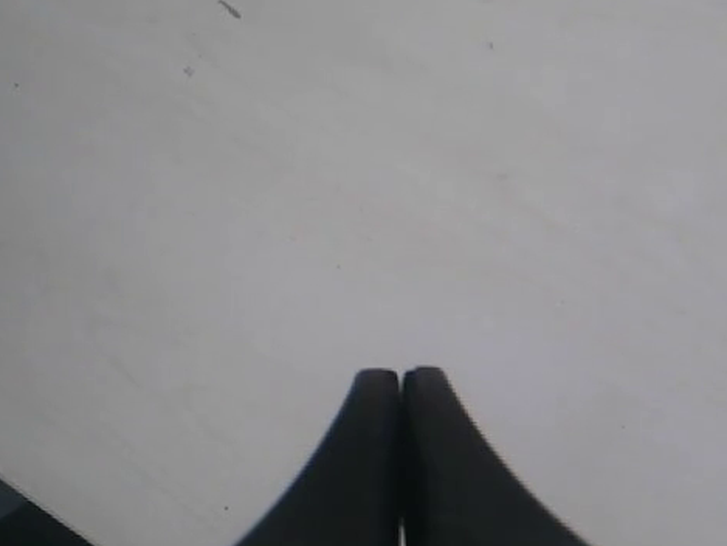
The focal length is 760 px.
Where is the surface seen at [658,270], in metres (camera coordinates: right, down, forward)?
(0.103, -0.001, 0.266)

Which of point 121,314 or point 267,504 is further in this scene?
point 121,314

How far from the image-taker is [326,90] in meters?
0.310

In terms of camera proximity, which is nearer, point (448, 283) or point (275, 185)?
point (448, 283)

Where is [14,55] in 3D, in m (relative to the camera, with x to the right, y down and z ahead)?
(-0.161, -0.101, 0.356)

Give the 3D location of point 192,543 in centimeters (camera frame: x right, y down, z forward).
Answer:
(-6.5, 10.2, 30.4)

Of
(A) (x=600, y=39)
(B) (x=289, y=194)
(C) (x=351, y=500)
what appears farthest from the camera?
(B) (x=289, y=194)

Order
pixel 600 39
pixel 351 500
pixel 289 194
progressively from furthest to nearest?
pixel 289 194
pixel 600 39
pixel 351 500

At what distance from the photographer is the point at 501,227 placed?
0.284m

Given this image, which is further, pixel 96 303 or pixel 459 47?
pixel 96 303

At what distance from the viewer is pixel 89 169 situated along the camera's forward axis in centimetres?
33.7

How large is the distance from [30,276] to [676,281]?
263mm

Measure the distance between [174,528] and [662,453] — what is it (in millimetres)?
183

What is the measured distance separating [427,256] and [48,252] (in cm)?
16.7

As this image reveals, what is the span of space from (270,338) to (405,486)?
0.207 m

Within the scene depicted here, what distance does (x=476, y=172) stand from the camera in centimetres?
28.9

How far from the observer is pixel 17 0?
0.360 metres

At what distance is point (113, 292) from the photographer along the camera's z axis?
32.6 centimetres

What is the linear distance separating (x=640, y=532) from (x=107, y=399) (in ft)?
0.682

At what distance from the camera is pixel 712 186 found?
26.4 centimetres

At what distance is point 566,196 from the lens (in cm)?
27.8

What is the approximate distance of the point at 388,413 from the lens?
101mm
